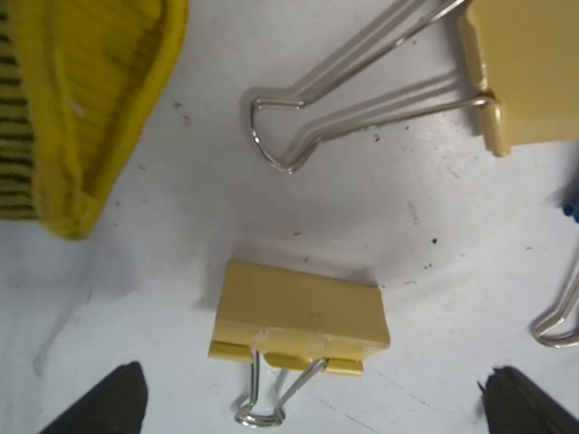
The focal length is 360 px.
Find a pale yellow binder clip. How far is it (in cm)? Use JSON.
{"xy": [305, 320], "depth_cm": 10.2}
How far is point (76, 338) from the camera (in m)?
0.12
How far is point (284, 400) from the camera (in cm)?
14.4
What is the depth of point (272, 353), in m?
0.11
